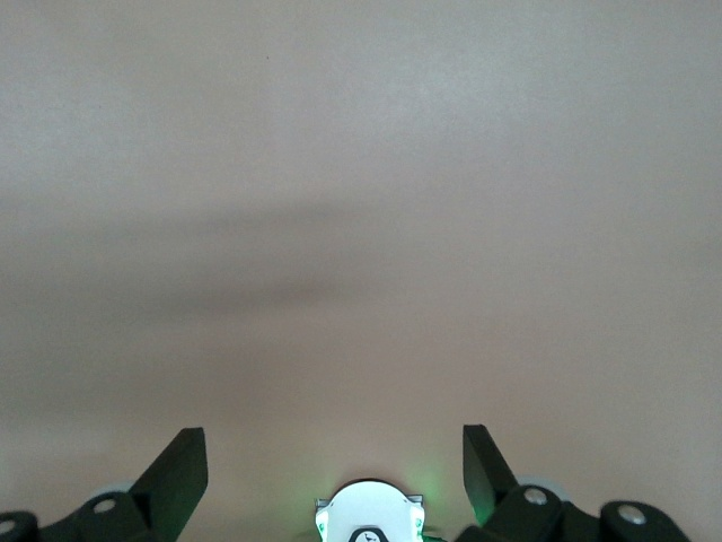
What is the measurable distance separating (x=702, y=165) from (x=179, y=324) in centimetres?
77.8

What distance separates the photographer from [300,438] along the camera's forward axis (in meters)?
0.726

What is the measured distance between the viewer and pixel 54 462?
74.6 cm

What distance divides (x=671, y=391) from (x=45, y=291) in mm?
987

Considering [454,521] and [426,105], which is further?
[454,521]

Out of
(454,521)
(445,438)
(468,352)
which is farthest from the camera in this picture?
(454,521)

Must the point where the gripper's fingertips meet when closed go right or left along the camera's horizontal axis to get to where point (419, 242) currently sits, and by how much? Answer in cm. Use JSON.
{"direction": "right", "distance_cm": 9.0}

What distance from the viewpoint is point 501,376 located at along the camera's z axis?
686 mm

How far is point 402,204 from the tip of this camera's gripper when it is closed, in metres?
0.476

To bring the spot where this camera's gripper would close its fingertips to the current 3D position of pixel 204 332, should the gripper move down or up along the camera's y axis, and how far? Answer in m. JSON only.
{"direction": "down", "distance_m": 0.032}

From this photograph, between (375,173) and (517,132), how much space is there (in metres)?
0.196

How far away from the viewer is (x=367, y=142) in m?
0.586

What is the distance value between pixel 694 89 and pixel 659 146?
0.249 feet

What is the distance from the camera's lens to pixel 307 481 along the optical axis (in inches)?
29.60

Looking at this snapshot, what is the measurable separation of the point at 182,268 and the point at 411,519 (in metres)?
0.546

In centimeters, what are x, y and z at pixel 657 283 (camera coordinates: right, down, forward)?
(43.1, 1.6, 63.7)

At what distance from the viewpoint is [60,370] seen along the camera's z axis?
2.280 feet

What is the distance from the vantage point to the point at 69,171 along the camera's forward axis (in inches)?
23.72

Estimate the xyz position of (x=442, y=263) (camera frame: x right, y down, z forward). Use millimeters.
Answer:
(114, -13, 634)

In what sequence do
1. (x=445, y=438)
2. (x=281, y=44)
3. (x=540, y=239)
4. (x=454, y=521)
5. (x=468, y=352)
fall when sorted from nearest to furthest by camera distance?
1. (x=281, y=44)
2. (x=540, y=239)
3. (x=468, y=352)
4. (x=445, y=438)
5. (x=454, y=521)

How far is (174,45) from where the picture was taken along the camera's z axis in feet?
1.818

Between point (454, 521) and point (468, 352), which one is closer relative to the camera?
point (468, 352)

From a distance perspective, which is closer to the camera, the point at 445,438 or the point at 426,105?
the point at 426,105

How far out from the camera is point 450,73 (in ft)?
1.833

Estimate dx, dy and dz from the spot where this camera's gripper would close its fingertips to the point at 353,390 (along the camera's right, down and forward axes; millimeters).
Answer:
(-5, 127, 534)

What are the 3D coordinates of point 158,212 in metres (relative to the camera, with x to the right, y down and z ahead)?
(-0.292, -0.085, 0.619)

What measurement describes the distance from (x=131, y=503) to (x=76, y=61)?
0.646m
